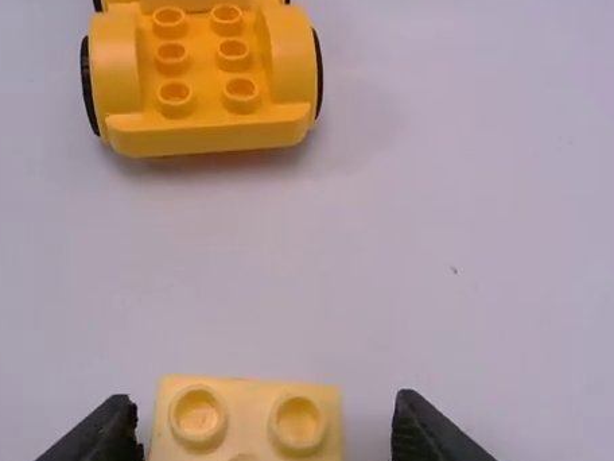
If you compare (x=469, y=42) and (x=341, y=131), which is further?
(x=469, y=42)

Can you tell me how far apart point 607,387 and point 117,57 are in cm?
13.5

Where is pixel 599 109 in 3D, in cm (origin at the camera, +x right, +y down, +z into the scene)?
(9.5, -3.9, 17.9)

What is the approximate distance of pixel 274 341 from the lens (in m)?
0.118

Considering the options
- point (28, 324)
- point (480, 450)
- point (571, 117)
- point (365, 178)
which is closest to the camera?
point (480, 450)

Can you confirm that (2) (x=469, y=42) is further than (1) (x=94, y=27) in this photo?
Yes

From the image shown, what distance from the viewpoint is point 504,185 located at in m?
0.154

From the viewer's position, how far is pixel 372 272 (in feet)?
0.433

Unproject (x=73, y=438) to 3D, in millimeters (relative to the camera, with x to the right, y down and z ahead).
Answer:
(-33, 29, 72)

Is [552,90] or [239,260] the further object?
[552,90]

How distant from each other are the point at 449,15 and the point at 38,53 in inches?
5.80

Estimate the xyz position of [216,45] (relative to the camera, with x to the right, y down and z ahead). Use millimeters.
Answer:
(-25, -50, 141)

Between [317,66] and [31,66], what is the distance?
0.095 m

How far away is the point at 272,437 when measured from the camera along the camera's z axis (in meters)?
0.085

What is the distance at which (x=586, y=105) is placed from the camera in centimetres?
17.9

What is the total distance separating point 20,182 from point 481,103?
0.141 metres

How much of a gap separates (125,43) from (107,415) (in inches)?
3.38

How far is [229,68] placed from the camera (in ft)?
0.442

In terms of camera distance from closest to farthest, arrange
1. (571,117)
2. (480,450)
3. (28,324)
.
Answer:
(480,450)
(28,324)
(571,117)

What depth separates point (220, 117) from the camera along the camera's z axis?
12.7cm

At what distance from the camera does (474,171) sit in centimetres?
15.6

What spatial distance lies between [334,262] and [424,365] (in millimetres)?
32

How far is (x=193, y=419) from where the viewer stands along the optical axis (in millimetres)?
86
